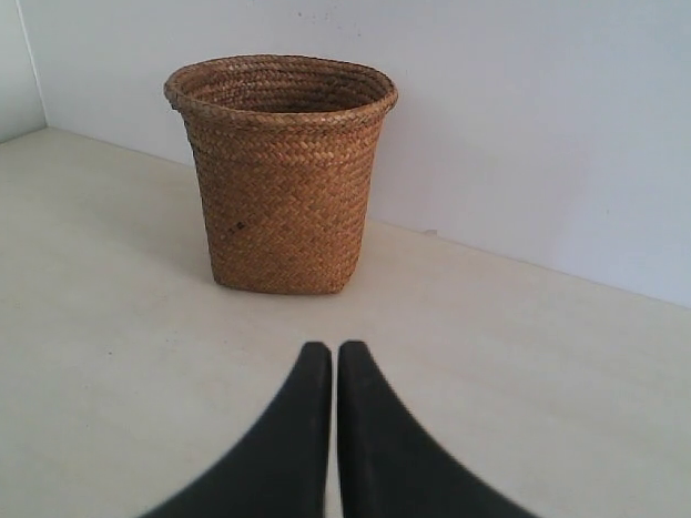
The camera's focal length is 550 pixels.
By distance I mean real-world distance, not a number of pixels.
How far would I have to move to get from pixel (598,251) to pixel (310,129) in a straight line? Tell me briefly.
roughly 40.2 centimetres
From the camera, how far is pixel (491,180)? Answer in a sentence.
That's 70.3 centimetres.
Could you check if pixel (75,253) is closer to the camera than 200 centimetres?
yes
Give the depth of pixel (310,129) relative to the camera. Answer in a sentence.
That's 52.3 centimetres.
Work out how far pixel (103,117) is from the camera's viewpoint. Tell me briefly.
Maybe 100.2 centimetres.
At what distance from the camera does pixel (182,237) appear? Tell me briefly.
Close to 77.0 centimetres.
What's the distance between pixel (407,244) and pixel (182,237)? Tell me briefly.
31.8 centimetres or so.
